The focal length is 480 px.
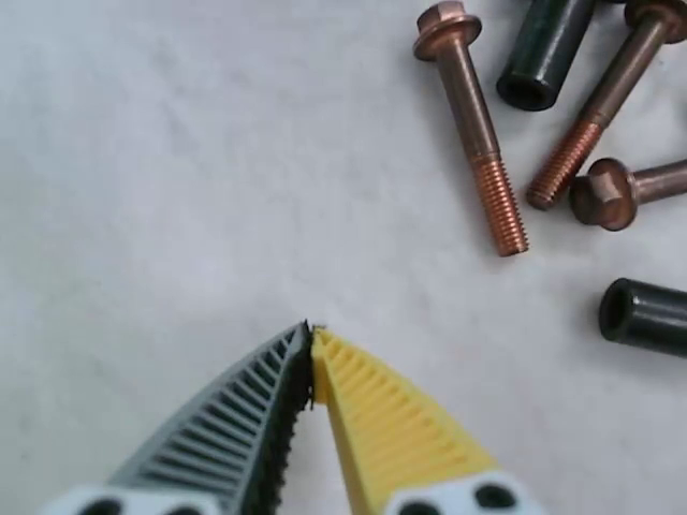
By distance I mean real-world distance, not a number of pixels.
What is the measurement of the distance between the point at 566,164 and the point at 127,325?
0.138 metres

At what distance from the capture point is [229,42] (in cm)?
16.2

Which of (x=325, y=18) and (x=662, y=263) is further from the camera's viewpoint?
(x=325, y=18)

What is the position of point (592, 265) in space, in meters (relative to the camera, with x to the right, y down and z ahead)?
(0.072, 0.002, 0.142)

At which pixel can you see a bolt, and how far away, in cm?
(472,129), 14.1 cm

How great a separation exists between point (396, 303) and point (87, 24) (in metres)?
0.142

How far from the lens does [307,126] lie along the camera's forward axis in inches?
6.12

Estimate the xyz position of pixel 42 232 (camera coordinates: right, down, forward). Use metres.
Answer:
(-0.096, -0.009, 0.155)

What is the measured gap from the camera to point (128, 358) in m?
0.146

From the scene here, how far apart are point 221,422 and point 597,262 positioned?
113 millimetres

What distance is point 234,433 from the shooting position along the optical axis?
91 mm

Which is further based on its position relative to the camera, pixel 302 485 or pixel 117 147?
pixel 117 147

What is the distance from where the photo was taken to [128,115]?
0.525 feet

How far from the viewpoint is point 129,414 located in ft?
0.468

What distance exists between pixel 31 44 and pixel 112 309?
9.9 centimetres

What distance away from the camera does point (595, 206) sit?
131 millimetres

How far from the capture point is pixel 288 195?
0.498ft
